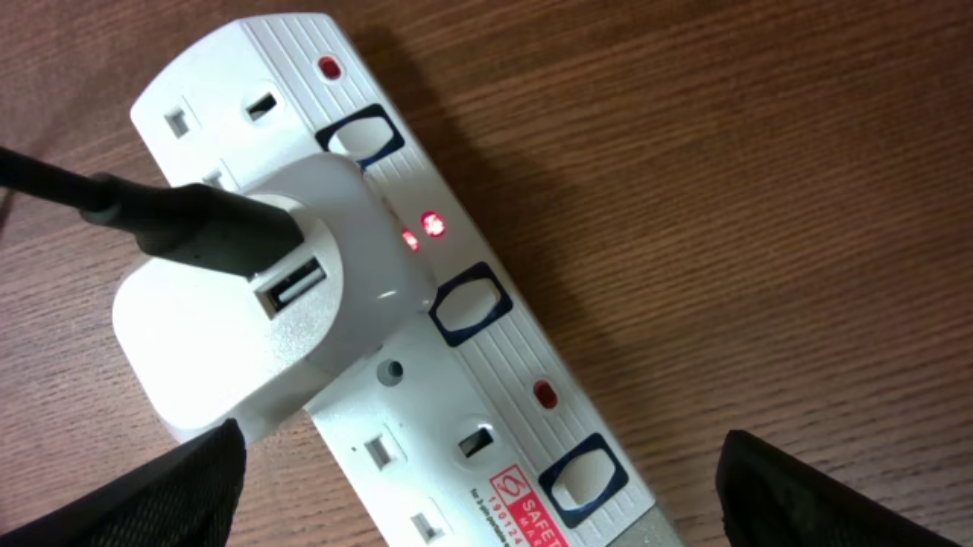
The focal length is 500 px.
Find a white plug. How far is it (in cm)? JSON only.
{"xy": [237, 344], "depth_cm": 10.1}
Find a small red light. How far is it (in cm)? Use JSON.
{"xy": [329, 67], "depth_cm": 14.1}
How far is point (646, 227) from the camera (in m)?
0.147
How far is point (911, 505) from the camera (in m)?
0.136
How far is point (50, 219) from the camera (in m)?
0.171
